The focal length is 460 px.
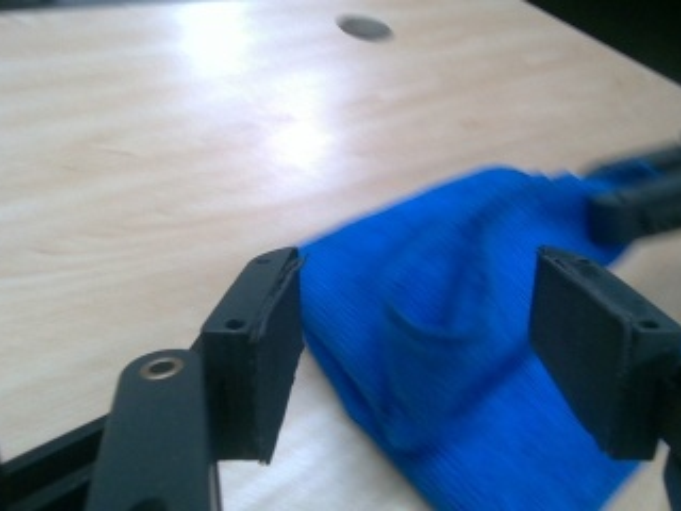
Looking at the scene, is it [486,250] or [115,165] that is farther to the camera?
[115,165]

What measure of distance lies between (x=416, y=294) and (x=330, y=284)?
0.04 metres

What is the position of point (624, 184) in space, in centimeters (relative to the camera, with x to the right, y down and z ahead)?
(10.9, -2.7, 17.0)

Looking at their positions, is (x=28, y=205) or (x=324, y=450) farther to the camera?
(x=28, y=205)

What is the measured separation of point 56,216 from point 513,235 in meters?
0.20

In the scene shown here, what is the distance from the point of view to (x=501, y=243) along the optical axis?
170 millimetres

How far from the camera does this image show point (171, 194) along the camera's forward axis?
240mm

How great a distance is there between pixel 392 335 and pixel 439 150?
7.07 inches

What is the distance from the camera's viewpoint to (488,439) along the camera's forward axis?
0.16 metres

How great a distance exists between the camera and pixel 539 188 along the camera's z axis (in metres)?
0.17

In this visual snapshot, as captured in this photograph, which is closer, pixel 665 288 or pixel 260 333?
pixel 260 333

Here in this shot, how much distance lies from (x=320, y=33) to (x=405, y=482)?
35.8 centimetres

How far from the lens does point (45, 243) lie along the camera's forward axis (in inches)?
8.27

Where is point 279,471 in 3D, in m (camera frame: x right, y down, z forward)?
(-0.020, 0.074, 0.159)

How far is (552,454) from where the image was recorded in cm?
16.0

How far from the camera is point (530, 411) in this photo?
168 mm

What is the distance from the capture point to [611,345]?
0.214 feet

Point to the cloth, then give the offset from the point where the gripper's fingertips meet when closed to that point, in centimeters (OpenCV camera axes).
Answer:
[450,328], offset (2.1, 1.7, 4.2)
